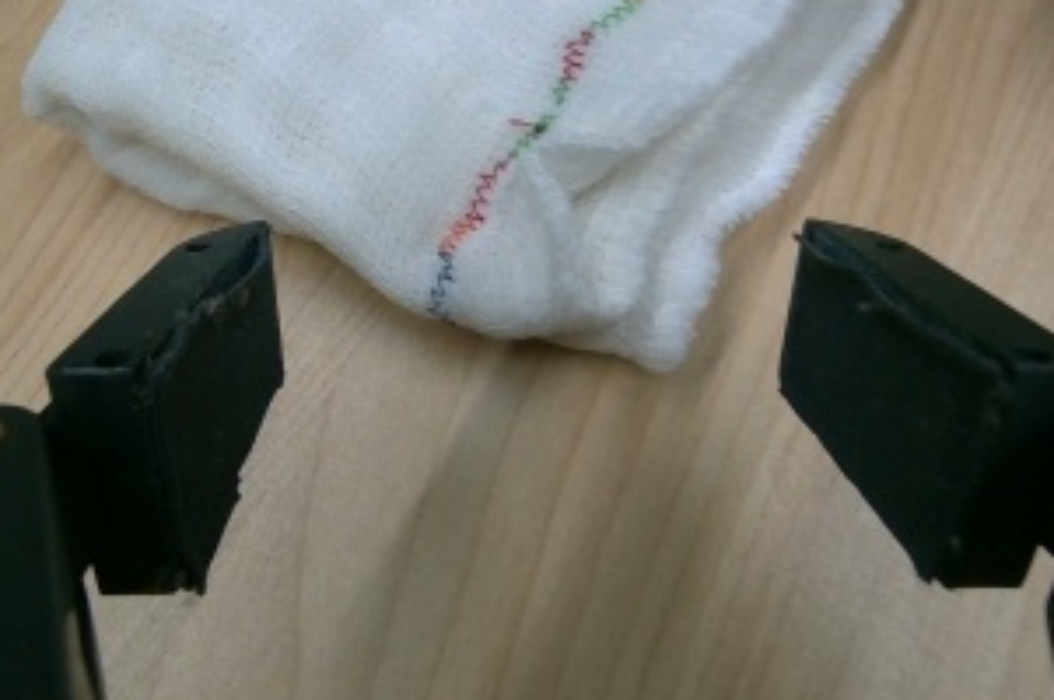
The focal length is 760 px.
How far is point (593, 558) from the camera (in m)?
0.124
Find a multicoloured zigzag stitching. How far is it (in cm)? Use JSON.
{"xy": [470, 222], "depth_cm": 13.3}
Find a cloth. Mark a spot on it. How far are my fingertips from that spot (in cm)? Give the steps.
Where the fingertips would meet: pixel (551, 304), depth: about 11.2 cm
Cloth: pixel (495, 71), depth: about 14.1 cm
Forward = object depth - fingertip depth = 14.1 - 11.2 = 2.9 cm
Right of the fingertips: about -0.8 cm
Down from the fingertips: about -4.3 cm
Distance = sqrt(forward^2 + right^2 + down^2) = sqrt(2.9^2 + (-0.8)^2 + (-4.3)^2) = 5.2 cm
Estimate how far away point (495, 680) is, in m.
0.119
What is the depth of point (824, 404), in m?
0.095
